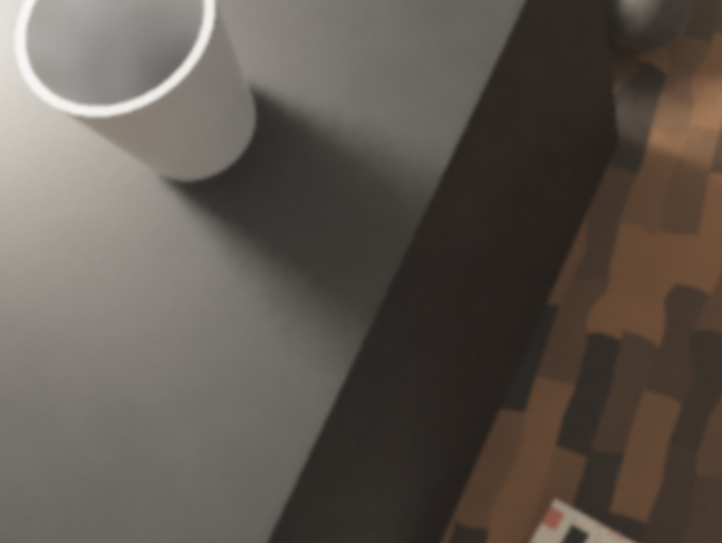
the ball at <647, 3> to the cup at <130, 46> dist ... 35.1 cm.
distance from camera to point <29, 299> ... 52.7 cm.
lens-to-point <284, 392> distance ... 48.3 cm.
